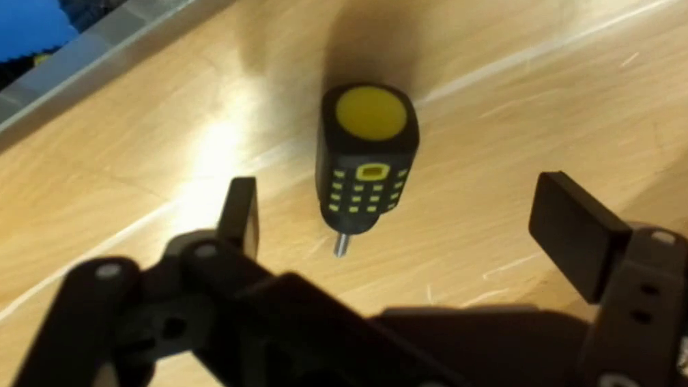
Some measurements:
what is distance of the surface at (102, 297) to the camera
Give it in cm. A rough figure will do.
Its depth is about 9 centimeters.
For this image, is the surface at (92, 298) less than 20 centimeters away from the camera?
yep
Which is closer: the surface at (60, 355), the surface at (27, 53)?
The surface at (60, 355) is the nearer one.
Depth estimate for the surface at (207, 303), please. Give it in cm. A rough figure will do.
10 centimeters, roughly.
